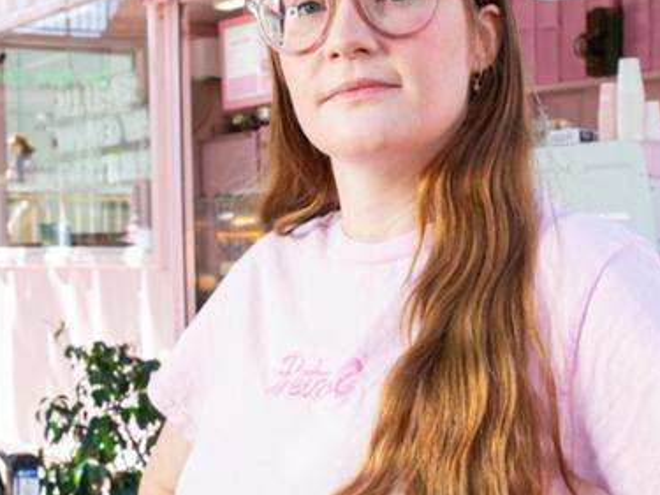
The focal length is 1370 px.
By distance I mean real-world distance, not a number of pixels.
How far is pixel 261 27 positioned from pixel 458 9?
0.25 metres

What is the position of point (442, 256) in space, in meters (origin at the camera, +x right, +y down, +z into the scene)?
(0.11, 0.01, 1.31)

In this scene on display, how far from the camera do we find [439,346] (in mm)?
1238

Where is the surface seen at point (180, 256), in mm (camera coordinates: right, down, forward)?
(-861, 54, 8210)

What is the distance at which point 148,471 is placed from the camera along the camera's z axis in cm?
192

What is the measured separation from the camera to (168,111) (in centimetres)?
825

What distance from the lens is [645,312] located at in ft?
3.85

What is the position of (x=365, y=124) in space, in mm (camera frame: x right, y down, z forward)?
(37, -123, 1379)

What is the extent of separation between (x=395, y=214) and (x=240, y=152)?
668 centimetres

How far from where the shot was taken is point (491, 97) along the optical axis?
4.73 ft

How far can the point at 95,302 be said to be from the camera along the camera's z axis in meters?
9.02

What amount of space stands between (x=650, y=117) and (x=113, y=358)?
253cm

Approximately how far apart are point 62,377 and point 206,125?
195 cm

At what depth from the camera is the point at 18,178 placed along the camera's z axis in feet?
33.6

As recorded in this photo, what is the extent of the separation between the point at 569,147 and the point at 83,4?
4749 millimetres

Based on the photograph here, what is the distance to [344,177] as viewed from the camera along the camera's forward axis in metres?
1.46

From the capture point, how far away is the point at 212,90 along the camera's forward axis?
844cm

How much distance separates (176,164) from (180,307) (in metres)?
0.85
